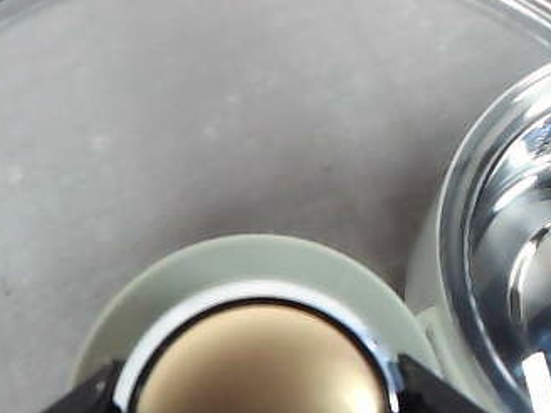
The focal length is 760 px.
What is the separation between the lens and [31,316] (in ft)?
1.674

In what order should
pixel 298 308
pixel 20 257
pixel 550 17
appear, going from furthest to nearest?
pixel 20 257 > pixel 550 17 > pixel 298 308

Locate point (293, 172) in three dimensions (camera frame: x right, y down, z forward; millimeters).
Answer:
(12, -24, 538)

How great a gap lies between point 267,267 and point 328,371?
0.069ft

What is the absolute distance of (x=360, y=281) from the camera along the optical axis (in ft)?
0.399

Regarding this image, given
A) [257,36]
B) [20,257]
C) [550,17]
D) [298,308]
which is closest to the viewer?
[298,308]

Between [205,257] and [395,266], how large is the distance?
0.395 metres

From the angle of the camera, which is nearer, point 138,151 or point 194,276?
point 194,276

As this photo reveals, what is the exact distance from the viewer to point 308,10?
59.1cm

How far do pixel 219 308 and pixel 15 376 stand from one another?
42.8 cm

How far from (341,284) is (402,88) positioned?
1.496ft

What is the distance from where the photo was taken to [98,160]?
1.821 ft

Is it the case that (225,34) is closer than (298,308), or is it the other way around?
(298,308)

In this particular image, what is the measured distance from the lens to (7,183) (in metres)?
0.553

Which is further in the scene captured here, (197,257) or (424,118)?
(424,118)

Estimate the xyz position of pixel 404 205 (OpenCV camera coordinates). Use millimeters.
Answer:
(87, 0, 521)

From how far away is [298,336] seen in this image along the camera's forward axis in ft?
0.353

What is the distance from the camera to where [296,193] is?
531mm

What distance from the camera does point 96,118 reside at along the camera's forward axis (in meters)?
0.569

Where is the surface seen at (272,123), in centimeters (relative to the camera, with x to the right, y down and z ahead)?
(-0.2, -6.0, 55.5)

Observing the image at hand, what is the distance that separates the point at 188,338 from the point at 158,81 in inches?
19.26

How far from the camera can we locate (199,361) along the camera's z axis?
107 mm

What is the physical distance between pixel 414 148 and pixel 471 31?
10.6 centimetres
